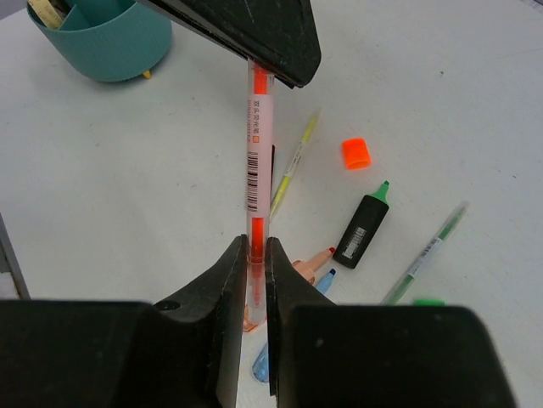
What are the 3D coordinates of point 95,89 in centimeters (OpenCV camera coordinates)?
(-24.0, -16.2, 44.7)

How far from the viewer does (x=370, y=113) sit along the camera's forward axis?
39.0 centimetres

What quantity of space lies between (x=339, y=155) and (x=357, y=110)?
67 mm

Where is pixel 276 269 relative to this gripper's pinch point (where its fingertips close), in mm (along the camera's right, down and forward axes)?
(8, 3, -44)

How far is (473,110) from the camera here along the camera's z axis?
1.243ft

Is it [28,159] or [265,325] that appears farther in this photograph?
[28,159]

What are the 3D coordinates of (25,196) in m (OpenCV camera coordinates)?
(-0.294, -0.015, 0.391)

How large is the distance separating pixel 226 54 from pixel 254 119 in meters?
0.36

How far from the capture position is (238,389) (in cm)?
29.1

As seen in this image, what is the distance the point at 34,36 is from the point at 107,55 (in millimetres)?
220

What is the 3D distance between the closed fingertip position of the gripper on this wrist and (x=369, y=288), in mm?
201

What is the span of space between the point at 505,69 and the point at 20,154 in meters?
0.61

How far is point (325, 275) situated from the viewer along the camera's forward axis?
0.32 m

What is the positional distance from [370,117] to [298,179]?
117 mm

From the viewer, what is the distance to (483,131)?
1.205ft

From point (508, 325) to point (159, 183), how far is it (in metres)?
0.37

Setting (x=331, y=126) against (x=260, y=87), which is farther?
(x=331, y=126)

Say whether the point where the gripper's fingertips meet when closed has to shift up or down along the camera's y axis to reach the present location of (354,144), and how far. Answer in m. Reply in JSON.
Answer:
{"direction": "up", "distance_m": 0.087}

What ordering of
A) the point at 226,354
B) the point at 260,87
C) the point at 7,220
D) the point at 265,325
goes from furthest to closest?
the point at 7,220 > the point at 265,325 > the point at 260,87 > the point at 226,354

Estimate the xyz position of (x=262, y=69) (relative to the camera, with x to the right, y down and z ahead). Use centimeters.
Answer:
(-0.3, -5.2, 12.4)

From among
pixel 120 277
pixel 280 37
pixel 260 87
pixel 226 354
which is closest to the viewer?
pixel 226 354

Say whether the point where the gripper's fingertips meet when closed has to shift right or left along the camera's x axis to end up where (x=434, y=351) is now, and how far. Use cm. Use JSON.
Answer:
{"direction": "right", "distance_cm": 2.2}

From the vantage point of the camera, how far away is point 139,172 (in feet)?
1.27

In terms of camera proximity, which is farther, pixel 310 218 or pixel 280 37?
pixel 310 218

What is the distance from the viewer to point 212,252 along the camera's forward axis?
342 mm

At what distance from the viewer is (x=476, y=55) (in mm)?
409

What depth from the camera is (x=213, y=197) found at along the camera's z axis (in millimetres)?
367
